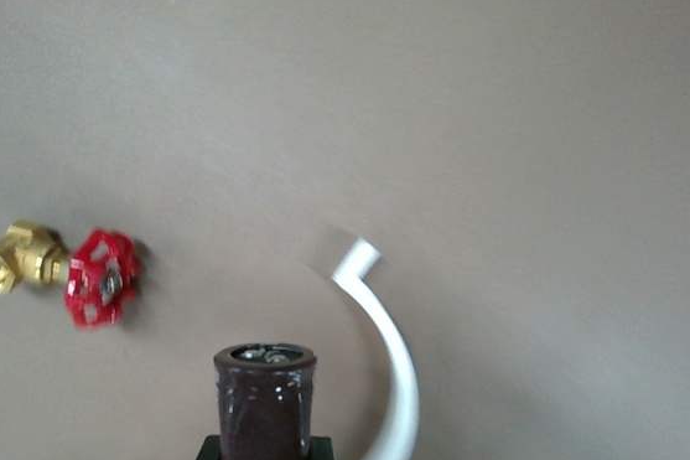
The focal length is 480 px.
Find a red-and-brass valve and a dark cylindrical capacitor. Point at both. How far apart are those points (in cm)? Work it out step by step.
Red-and-brass valve: at (99, 272), depth ~ 22.8 cm
Dark cylindrical capacitor: at (264, 380), depth ~ 13.1 cm
Gap across the image ~ 9.2 cm
Depth gap = 22.8 - 13.1 = 9.7 cm
Distance = sqrt(gap across the image**2 + depth gap**2) = sqrt(9.2**2 + 9.7**2) = 13.4 cm
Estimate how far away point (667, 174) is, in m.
0.250
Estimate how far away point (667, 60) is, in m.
0.243
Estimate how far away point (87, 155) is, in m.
0.261
